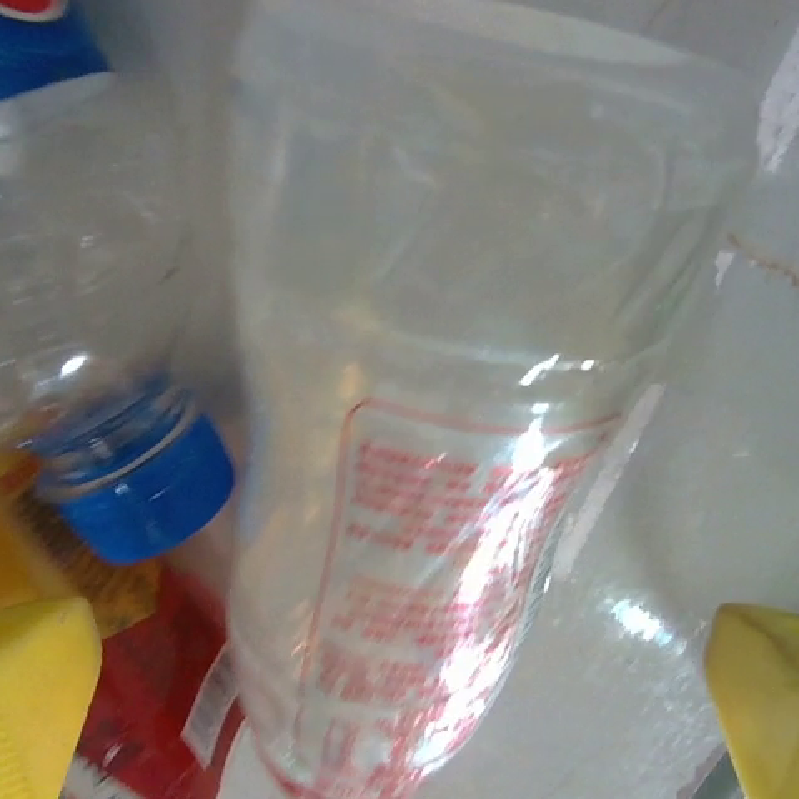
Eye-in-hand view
> In this image, how far are the gripper's fingertips from the bottle at (x=30, y=290)?
Options: 39 millimeters | 69 millimeters
69 millimeters
